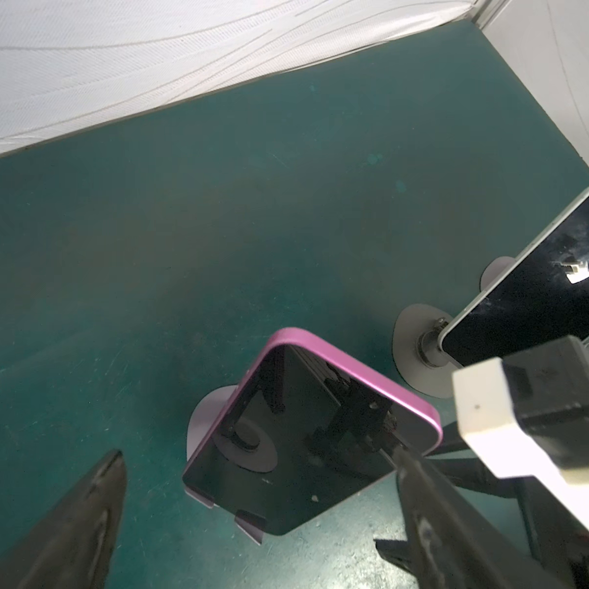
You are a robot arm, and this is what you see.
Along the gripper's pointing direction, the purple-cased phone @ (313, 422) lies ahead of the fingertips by 3.1 centimetres.
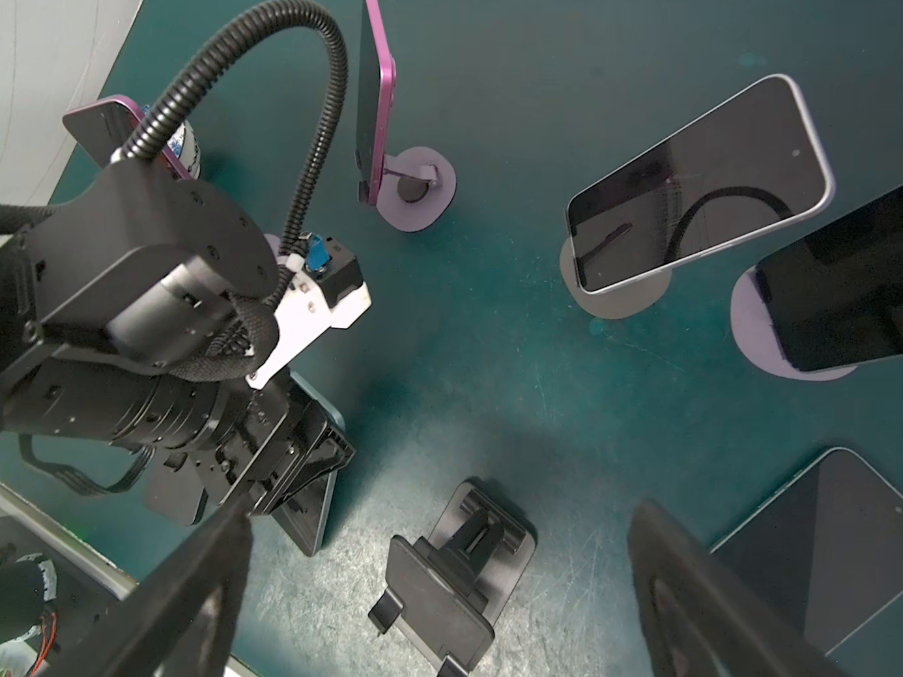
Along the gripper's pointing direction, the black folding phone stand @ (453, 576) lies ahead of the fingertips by 8.7 centimetres.
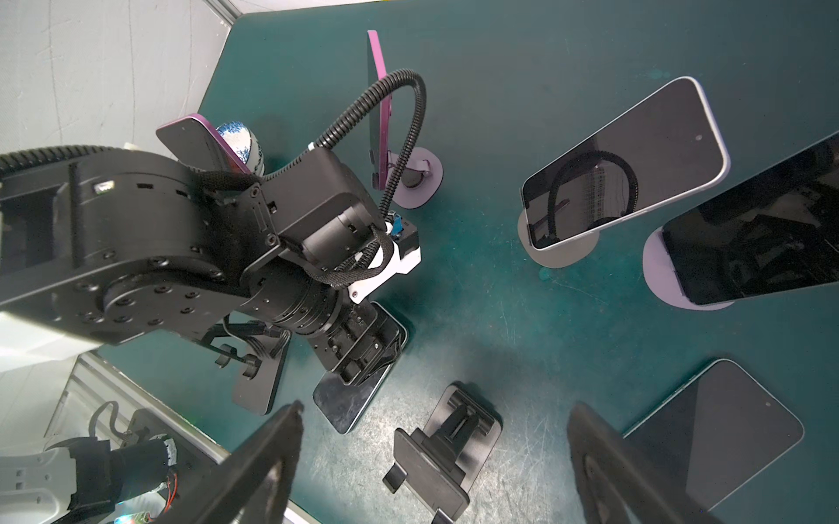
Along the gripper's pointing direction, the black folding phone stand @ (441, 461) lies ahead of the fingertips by 7.2 centimetres.
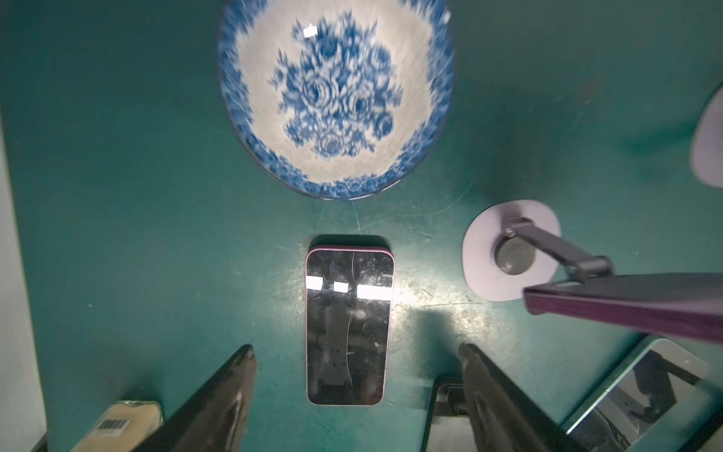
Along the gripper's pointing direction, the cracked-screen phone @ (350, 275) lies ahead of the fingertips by 10.1 centimetres.
